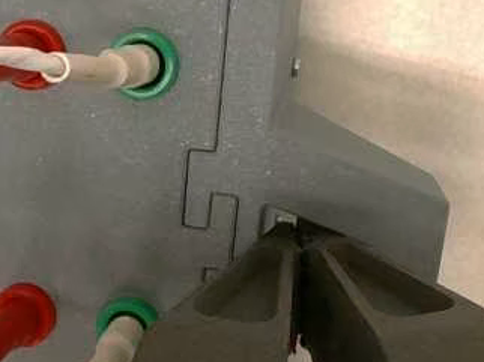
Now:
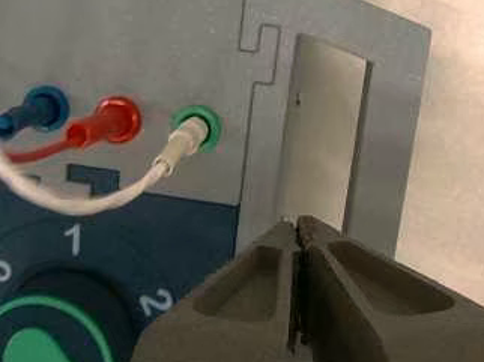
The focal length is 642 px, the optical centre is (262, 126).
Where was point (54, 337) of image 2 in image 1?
out of view
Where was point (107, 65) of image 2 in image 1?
[7, 242]
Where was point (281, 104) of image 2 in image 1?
hidden
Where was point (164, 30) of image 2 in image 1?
[81, 199]
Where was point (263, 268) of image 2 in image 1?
on the gripper
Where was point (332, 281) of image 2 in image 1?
on the gripper
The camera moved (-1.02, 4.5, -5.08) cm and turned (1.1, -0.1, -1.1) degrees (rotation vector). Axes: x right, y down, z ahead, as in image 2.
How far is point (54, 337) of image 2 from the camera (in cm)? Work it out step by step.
Match in image 1: out of view, so can't triangulate
Estimated depth ~ 18.5 cm
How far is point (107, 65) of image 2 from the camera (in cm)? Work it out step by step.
Match in image 1: (7, 242)
Lens distortion: small
With the camera's turn undone = (7, 242) rotated by (-1.1, 0.1, 1.1) degrees = (5, 250)
Parallax in y = 250 - 65 = 185 px
Pixels from centre = 250 - 126 = 124 px
Depth = (focal length * move down - pixels from centre * move ahead) / parallax = (642 * 4.5 - 124 * (-5.08)) / 185 = (2889 - (-629.92)) / 185 = 3518.92 / 185 = 19.0 cm
